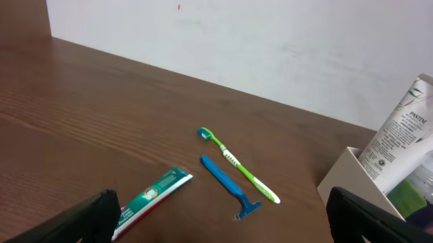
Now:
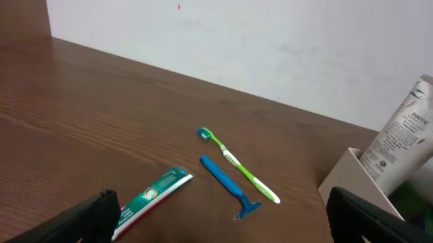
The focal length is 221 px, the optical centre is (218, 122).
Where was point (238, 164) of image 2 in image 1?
[238, 164]
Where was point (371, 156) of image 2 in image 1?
[370, 155]
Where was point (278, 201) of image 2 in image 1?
[278, 201]
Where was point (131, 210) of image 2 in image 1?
[131, 210]
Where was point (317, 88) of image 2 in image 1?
[316, 88]
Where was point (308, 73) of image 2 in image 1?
[307, 73]
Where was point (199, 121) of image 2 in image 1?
[199, 121]
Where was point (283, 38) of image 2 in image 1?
[282, 38]
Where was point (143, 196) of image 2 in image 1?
[143, 196]
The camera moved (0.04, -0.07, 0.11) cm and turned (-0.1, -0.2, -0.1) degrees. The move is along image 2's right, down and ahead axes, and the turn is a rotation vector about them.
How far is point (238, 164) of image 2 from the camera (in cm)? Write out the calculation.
In image 1: (238, 164)
Lens distortion: small
Without the rotation = (238, 164) rotated by (0.1, 0.2, 0.1) degrees = (239, 164)
Parallax in x = 239 - 238 = 1 px, too small to triangulate
Depth by eye ≈ 35.4 cm
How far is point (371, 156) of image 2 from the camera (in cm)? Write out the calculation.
In image 1: (370, 155)
Lens distortion: small
Without the rotation = (370, 155) rotated by (0.1, 0.2, 0.1) degrees = (371, 155)
Parallax in y = 155 - 156 = -1 px, too small to triangulate
Depth by eye ≈ 28.2 cm
